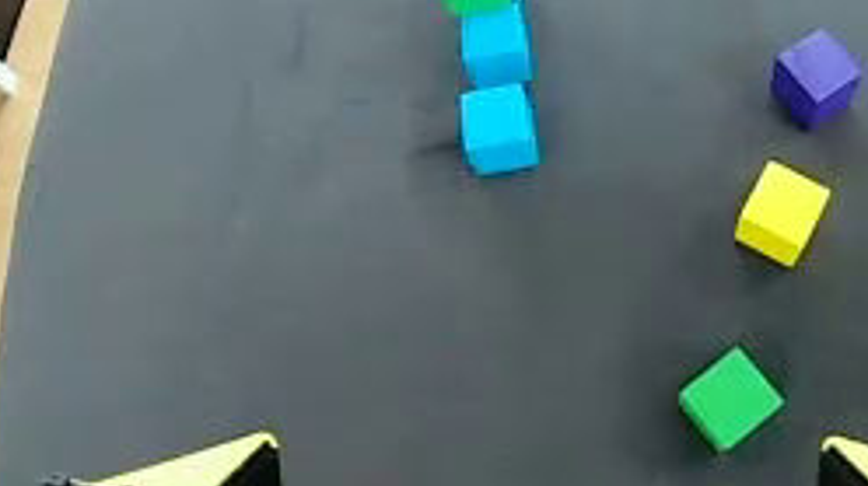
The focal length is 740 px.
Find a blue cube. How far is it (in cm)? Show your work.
Position in the image: (498, 113)
Edge pixels: (492, 90), (506, 173)
Apparent size = √((506 - 492)² + (173 - 90)²) = 84 px
True size ≈ 4.0 cm
Depth = focal length · true size / apparent size = 740 · 4.0 / 84 = 35.2 cm
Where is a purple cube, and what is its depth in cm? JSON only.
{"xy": [817, 78], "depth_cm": 32.5}
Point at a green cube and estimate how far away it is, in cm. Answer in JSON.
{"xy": [733, 393], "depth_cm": 27.8}
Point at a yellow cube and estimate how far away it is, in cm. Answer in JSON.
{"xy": [785, 201], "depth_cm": 30.5}
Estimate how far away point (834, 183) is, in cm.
33.5
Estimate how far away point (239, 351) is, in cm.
34.7
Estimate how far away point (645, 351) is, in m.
0.32
